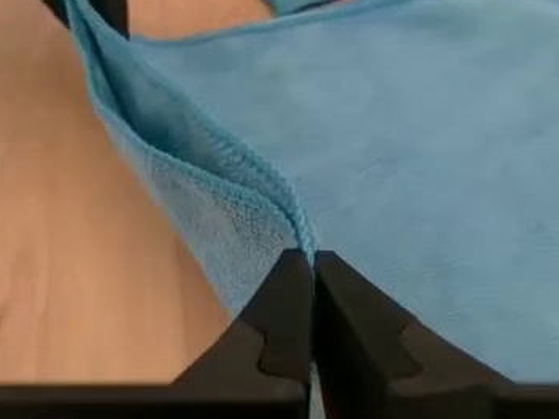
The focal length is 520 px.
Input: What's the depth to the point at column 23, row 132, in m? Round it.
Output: 0.22
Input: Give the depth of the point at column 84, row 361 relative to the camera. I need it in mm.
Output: 170
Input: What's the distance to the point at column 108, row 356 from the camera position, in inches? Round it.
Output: 7
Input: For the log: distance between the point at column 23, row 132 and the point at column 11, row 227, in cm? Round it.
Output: 5
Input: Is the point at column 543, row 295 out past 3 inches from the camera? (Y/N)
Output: Y
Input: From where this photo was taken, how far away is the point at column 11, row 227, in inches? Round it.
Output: 8
